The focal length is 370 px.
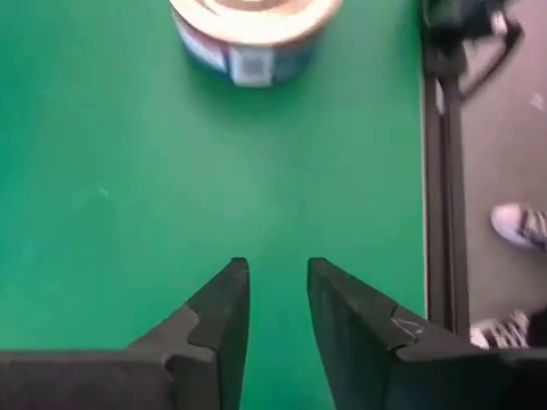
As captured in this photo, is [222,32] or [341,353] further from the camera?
[222,32]

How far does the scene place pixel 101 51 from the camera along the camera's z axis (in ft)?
0.640

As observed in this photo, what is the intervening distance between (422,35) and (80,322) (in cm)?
23.5

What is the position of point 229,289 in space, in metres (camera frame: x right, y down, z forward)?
(-0.010, 0.019, 0.081)

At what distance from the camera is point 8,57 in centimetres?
18.9

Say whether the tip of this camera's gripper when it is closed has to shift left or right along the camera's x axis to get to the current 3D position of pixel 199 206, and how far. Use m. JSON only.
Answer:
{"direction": "left", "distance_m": 0.039}

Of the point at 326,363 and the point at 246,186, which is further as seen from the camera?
the point at 246,186

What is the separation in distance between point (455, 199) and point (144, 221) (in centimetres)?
15.8

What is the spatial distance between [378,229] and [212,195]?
0.085m

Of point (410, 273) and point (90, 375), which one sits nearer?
point (90, 375)

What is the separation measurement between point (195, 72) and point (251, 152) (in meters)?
0.055

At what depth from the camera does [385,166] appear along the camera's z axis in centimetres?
19.6

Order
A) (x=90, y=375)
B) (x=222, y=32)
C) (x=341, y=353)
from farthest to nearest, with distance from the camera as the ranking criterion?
(x=222, y=32)
(x=341, y=353)
(x=90, y=375)

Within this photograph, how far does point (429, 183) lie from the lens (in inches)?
7.67

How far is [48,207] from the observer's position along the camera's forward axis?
0.176 metres

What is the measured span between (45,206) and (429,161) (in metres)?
0.197

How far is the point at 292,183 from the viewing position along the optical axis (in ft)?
0.623

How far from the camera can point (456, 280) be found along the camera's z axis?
18.3cm

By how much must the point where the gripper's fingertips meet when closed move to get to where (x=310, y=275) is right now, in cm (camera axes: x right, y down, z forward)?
(0.8, -0.1, -0.7)

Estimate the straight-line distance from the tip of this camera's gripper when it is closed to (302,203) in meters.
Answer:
0.082

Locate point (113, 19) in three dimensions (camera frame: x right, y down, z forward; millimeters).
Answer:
(-90, -104, 199)

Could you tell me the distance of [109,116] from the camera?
188 mm

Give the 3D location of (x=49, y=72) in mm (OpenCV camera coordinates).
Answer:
(-121, -72, 190)

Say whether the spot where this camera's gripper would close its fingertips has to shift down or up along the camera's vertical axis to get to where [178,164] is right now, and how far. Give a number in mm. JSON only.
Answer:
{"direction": "up", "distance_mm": 41}

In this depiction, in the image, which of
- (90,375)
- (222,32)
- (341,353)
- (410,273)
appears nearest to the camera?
(90,375)

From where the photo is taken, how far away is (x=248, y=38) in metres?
0.151

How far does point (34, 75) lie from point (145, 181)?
3.39 inches
